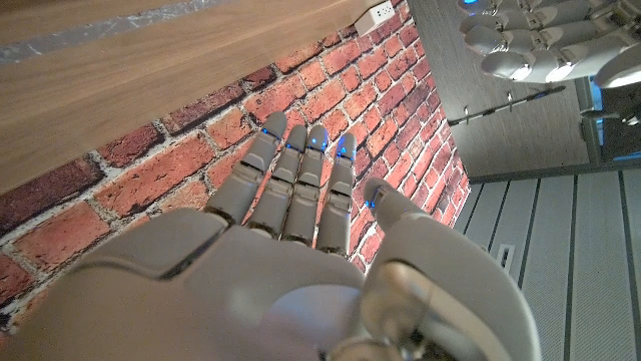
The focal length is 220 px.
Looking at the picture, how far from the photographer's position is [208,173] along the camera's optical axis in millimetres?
450

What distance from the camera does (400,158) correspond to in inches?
32.65

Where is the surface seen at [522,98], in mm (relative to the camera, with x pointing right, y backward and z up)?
(1518, -1704, 634)

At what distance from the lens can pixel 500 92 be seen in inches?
69.01

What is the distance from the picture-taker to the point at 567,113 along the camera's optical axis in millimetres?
1639

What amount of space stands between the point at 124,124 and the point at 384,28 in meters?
0.887

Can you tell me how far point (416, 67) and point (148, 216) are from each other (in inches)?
41.64

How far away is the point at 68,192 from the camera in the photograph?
1.103 feet

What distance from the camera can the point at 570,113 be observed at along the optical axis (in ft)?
5.354

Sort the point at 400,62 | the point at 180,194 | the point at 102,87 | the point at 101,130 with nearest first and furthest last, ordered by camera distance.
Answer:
the point at 102,87, the point at 101,130, the point at 180,194, the point at 400,62

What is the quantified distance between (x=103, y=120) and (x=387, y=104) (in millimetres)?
767

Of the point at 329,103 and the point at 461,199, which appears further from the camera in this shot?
the point at 461,199

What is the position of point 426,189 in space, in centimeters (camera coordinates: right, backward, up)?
(41.9, -91.5, -0.2)

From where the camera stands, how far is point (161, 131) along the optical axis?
0.411 meters

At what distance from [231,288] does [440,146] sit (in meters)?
1.140

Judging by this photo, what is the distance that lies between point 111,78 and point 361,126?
601mm

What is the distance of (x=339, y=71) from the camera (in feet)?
2.268

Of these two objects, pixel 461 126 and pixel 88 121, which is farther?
pixel 461 126

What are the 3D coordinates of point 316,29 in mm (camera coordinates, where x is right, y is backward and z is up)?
(-18, -551, 363)

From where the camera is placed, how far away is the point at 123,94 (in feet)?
0.887

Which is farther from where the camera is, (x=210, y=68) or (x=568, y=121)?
(x=568, y=121)

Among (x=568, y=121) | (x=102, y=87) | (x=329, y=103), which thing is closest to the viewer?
(x=102, y=87)

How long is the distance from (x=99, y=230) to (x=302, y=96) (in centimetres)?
48.3
